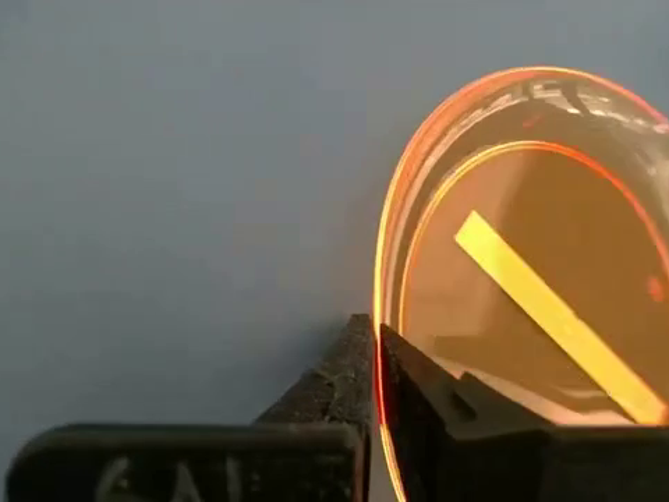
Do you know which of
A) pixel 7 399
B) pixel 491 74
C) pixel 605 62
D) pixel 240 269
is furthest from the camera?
pixel 605 62

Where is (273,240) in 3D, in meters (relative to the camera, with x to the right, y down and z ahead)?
(-0.014, -0.002, 0.105)

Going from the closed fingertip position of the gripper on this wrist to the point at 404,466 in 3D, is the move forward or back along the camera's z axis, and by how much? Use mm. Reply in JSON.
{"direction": "back", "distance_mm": 31}

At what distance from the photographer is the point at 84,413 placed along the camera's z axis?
0.275 ft

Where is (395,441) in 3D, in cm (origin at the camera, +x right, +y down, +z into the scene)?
(1.1, 3.5, 8.4)

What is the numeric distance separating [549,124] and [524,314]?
62mm

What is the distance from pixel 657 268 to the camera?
160 millimetres

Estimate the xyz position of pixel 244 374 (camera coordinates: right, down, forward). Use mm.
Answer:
(-19, 27, 97)

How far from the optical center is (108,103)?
9.4 cm

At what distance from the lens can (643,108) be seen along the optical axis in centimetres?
15.7

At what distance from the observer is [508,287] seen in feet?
0.44

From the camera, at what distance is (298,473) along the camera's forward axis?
37mm

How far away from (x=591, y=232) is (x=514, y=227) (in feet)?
0.10

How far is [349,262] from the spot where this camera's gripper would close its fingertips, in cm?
1.8

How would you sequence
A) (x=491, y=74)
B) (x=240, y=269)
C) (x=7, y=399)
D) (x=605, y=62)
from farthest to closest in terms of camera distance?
(x=605, y=62)
(x=491, y=74)
(x=240, y=269)
(x=7, y=399)

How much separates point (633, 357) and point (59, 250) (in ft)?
0.56

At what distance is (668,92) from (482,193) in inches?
4.44

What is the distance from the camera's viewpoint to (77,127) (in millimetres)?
91

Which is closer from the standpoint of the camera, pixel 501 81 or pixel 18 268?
pixel 18 268

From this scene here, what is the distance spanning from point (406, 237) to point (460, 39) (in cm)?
6.6

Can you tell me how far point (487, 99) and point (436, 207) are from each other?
37 mm

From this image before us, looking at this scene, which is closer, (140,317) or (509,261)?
(140,317)

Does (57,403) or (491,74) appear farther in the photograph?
(491,74)

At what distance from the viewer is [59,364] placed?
8.3 cm

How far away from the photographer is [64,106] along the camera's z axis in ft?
0.30

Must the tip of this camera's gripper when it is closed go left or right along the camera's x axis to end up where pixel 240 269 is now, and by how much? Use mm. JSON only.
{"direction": "left", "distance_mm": 29}

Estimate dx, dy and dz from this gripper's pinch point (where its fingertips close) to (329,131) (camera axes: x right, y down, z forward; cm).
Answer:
(-0.9, -5.0, 0.6)
